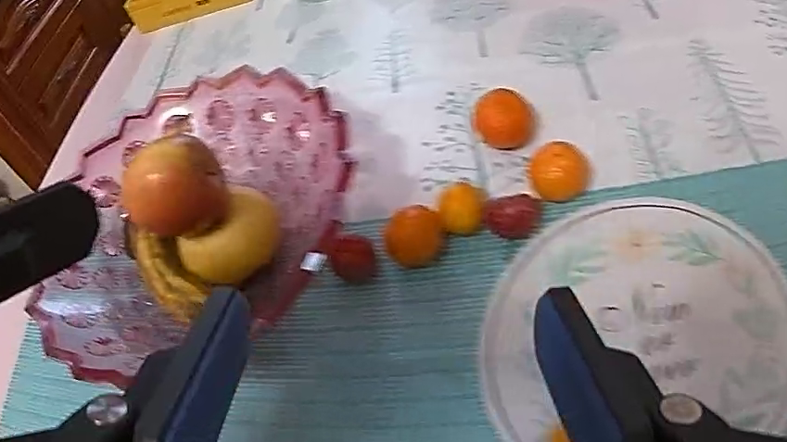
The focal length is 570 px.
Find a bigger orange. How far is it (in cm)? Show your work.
Position in the image: (500, 119)
Opposite edges: (473, 119), (534, 119)
Size in pixels = 534 - 473 = 61 px
Real size ≈ 4.5 cm
Depth = focal length * real size / size in pixels = 570 * 4.5 / 61 = 42.0 cm
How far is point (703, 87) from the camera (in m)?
0.409
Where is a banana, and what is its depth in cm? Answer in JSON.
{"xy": [181, 290], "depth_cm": 34.6}
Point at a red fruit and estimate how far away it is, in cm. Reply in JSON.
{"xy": [350, 253], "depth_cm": 36.3}
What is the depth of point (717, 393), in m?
0.261
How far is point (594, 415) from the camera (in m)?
0.079
